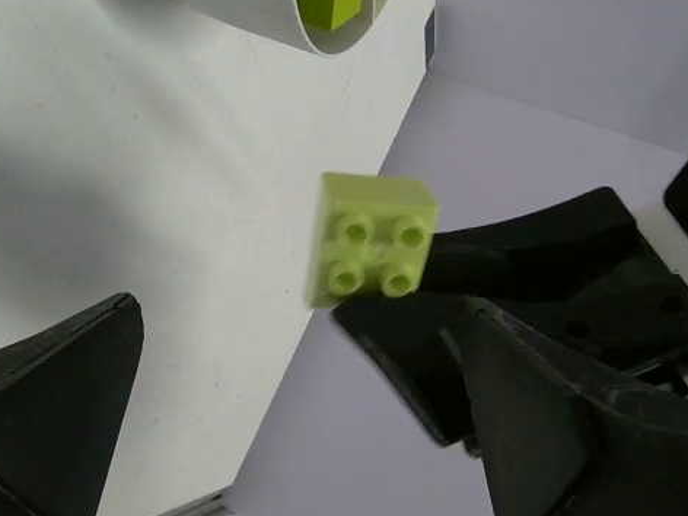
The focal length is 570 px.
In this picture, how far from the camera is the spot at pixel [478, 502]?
approximately 0.78m
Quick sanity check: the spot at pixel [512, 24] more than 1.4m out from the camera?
no
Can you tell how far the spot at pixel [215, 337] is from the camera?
approximately 0.53m
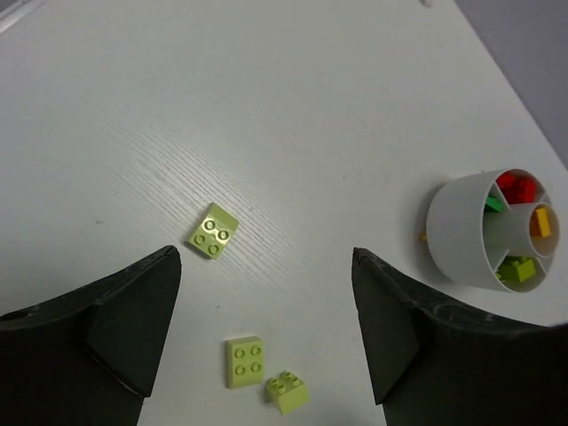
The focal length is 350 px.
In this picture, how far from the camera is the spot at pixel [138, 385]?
approximately 0.11m
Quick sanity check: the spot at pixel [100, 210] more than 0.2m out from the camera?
yes
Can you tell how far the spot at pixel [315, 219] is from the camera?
approximately 0.40m
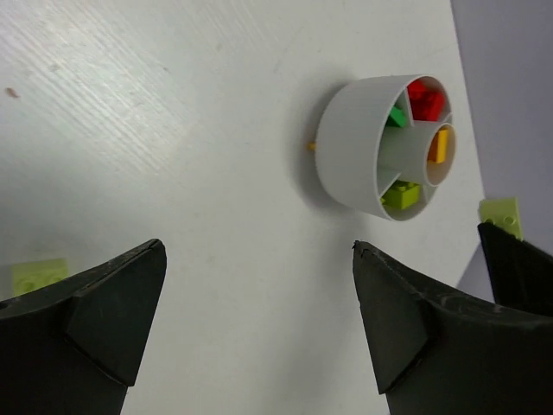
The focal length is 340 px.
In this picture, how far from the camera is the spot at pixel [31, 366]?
approximately 0.07m
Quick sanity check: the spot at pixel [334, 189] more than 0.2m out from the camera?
yes
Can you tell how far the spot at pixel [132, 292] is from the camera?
approximately 0.11m
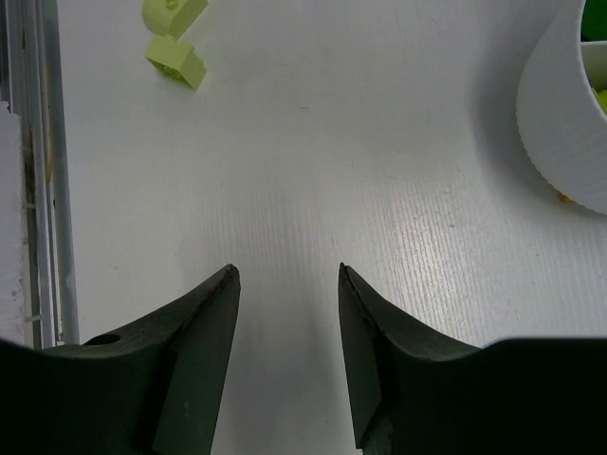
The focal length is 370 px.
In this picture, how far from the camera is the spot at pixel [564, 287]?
approximately 0.24m
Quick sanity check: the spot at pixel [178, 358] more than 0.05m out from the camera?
yes
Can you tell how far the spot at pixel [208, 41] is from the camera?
approximately 0.30m
